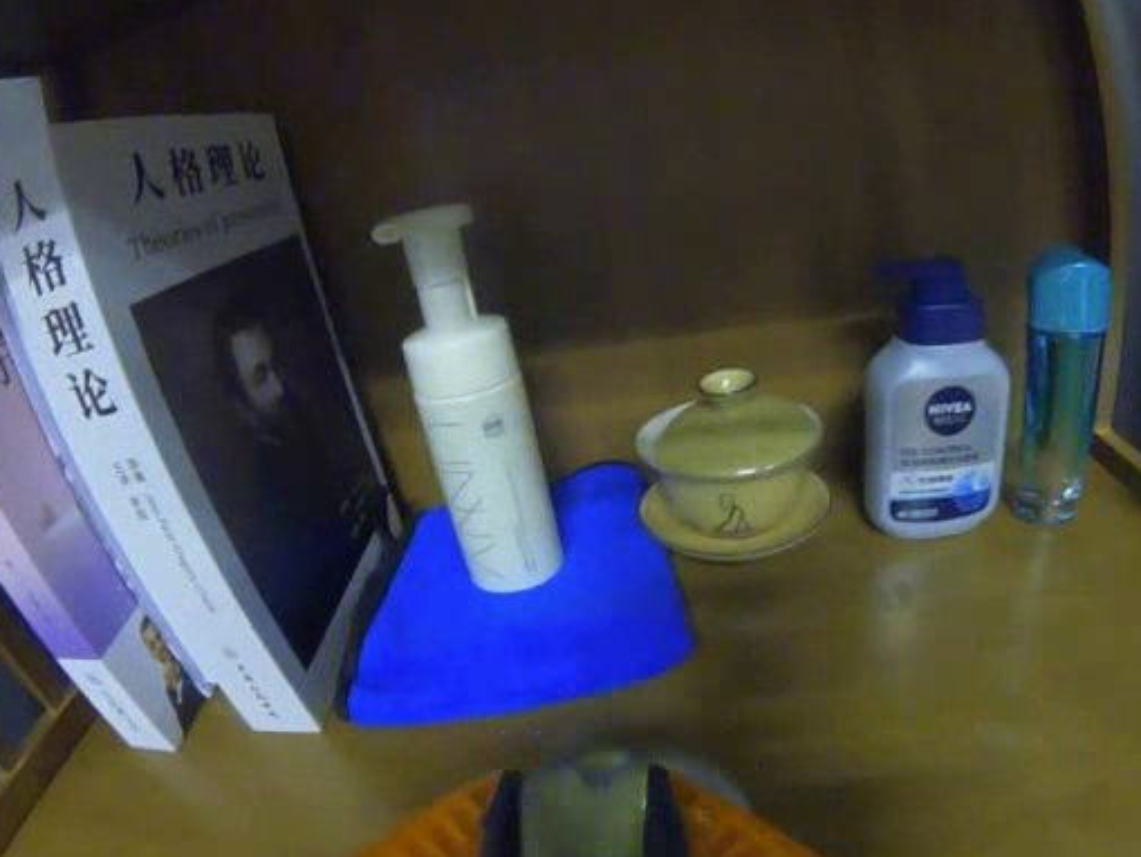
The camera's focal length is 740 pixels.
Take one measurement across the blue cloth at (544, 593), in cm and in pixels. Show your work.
True span ≈ 12.8 cm
Opposite edges: (363, 643), (668, 560)
Span in pixels = √((668 - 363)² + (643 - 560)²) = 316 px
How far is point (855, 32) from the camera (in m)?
0.262
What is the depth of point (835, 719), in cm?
23.3
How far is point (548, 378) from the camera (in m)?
0.367
